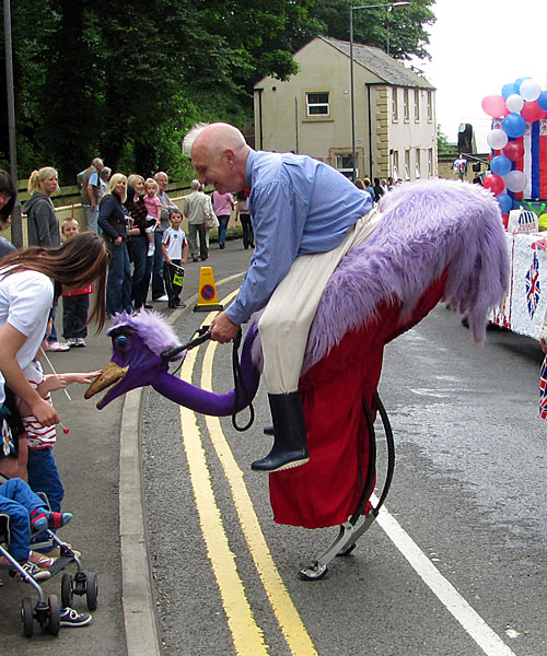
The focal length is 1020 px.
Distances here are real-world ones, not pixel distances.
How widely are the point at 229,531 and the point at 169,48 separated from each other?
67.9ft

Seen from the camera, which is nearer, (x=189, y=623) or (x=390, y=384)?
(x=189, y=623)

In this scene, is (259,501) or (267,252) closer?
(267,252)

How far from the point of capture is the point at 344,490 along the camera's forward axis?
16.2 ft

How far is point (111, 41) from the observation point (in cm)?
2530

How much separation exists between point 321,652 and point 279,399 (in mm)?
1148

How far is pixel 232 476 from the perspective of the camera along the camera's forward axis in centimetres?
683

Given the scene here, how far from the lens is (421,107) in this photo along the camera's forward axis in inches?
2574

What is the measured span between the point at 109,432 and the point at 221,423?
96cm

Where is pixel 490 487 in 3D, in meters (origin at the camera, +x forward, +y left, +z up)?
(6.50, -1.39, -1.02)

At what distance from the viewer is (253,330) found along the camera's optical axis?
5035 mm

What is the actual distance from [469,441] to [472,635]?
334 cm

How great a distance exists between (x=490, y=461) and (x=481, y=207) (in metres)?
2.79

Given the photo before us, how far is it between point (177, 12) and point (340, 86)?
110 ft

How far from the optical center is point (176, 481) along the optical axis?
22.2 feet

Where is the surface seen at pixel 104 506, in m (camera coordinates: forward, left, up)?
(6.13, 1.02, -1.08)

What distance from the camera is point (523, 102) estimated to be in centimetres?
1598

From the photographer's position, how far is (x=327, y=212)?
187 inches

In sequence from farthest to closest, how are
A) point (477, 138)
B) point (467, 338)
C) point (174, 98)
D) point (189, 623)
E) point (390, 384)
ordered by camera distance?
point (477, 138) > point (174, 98) > point (467, 338) > point (390, 384) > point (189, 623)

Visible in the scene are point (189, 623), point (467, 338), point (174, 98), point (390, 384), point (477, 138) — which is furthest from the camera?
point (477, 138)

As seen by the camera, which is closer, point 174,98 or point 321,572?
point 321,572

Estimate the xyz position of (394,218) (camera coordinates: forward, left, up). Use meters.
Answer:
(4.82, -0.57, 0.52)

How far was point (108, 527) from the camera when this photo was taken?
18.9ft
